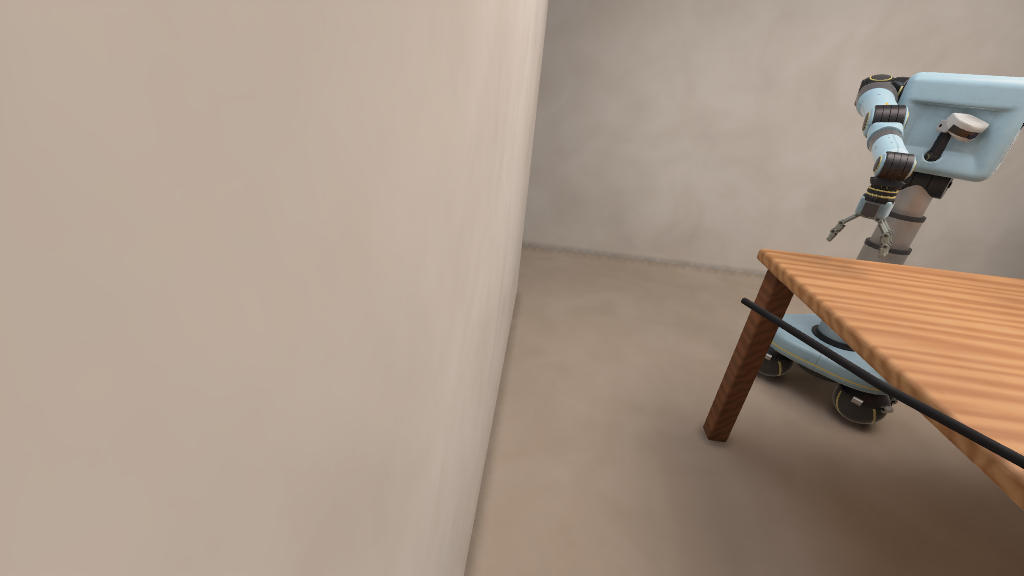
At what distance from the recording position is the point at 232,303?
0.372ft

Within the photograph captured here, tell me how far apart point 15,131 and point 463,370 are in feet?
1.791

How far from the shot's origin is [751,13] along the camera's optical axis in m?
2.361

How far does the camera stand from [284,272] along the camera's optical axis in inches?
5.33

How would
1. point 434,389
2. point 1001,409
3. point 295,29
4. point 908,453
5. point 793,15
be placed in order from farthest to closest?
point 793,15, point 908,453, point 1001,409, point 434,389, point 295,29

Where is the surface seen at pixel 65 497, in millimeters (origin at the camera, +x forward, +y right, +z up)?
(77, -81, -38)

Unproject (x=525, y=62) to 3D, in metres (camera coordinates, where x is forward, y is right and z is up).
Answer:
(1.000, 0.032, 0.535)

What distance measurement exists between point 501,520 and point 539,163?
7.313 feet

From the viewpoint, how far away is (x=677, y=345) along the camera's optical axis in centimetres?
213.0

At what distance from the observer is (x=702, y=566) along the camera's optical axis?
3.813 feet

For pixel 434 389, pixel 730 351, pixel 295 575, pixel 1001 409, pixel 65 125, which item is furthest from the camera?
pixel 730 351

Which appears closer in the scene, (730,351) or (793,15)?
(730,351)

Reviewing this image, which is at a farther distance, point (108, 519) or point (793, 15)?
point (793, 15)

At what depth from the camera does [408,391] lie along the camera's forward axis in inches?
12.12

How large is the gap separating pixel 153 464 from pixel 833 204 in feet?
11.567

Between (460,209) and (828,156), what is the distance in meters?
3.120

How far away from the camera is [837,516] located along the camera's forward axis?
4.397 ft

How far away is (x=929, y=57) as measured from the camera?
237.4cm

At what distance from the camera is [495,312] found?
1.044m

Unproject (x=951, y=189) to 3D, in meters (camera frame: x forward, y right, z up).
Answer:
(2.673, 2.786, 0.624)

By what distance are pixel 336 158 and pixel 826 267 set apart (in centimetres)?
143.0

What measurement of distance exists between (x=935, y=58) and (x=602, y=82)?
1.841m
